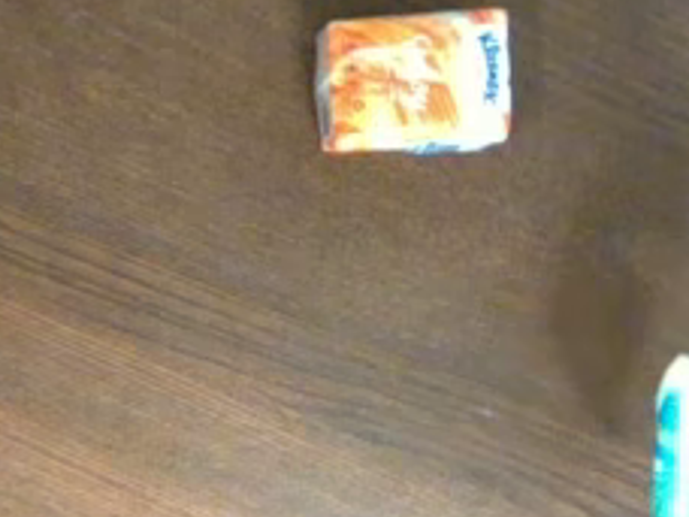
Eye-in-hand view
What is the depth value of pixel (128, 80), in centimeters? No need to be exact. ~41cm
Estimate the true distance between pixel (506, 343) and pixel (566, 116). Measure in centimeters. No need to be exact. ~10cm
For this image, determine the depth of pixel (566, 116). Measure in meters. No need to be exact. ~0.46m
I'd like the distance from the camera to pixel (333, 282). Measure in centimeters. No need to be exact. ~43cm
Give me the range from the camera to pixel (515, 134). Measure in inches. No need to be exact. ~18in
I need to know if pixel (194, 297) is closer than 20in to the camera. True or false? True
